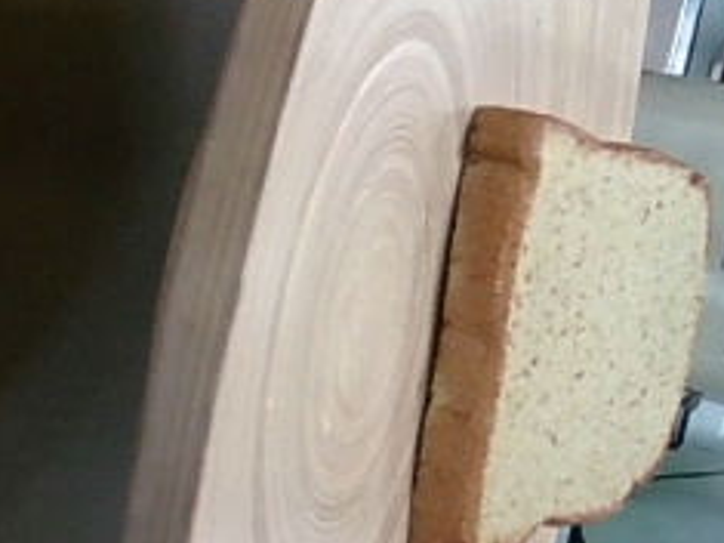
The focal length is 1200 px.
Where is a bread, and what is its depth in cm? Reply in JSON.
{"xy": [565, 344], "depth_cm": 31.0}
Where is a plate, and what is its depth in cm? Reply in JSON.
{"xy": [374, 152], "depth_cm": 22.4}
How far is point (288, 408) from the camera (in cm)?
21.2
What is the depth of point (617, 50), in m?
0.34
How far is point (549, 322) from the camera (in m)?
0.30
